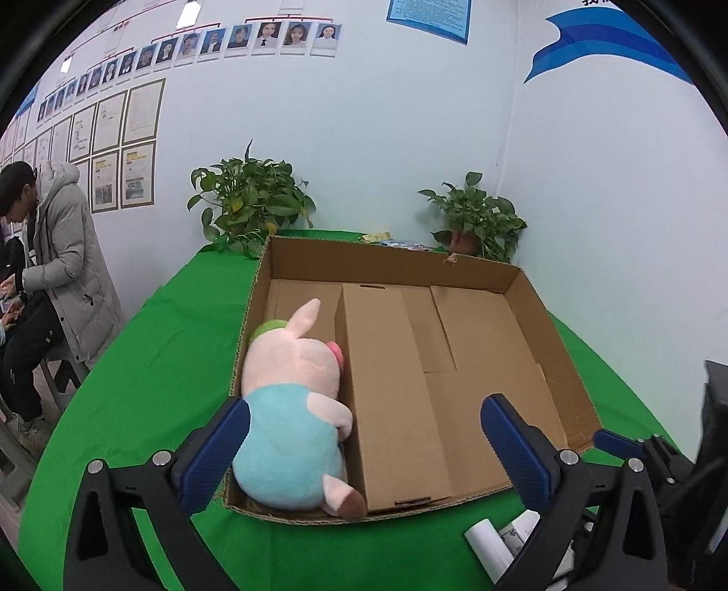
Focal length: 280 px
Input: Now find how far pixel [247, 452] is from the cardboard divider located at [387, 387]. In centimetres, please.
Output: 14.8
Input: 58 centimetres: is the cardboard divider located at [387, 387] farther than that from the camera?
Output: No.
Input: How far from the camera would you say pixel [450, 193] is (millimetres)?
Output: 1127
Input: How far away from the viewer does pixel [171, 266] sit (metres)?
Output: 1.169
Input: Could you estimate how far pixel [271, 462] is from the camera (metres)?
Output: 0.178
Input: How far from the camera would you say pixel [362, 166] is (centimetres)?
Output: 107.8
